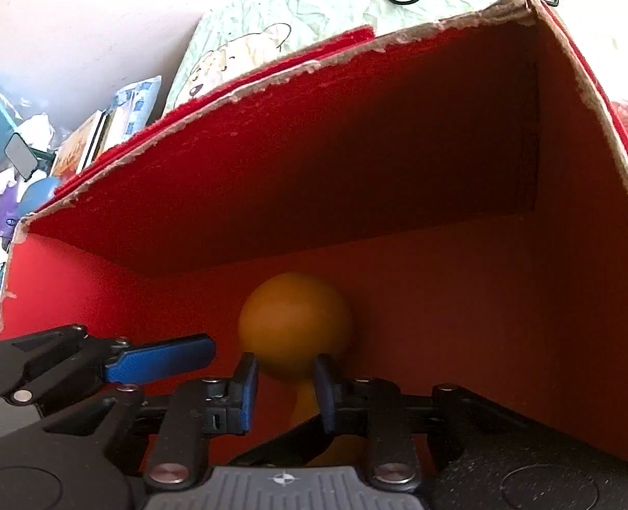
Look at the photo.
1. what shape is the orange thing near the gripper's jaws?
round, like a ball
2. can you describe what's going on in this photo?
a black gripper with blue pads is reaching into a red box with rough, worn edges, and a round orange object sits inside near its jaws. behind the box there's some clutter on the left and a pale green fabric with a cartoon animal on it.
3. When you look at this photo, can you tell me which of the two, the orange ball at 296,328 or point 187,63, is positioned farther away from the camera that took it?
point 187,63
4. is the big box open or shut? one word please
open
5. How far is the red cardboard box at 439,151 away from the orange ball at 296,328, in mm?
90
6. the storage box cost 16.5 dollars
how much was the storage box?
the storage box cost 16.5 dollars.
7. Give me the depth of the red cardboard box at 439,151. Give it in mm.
145
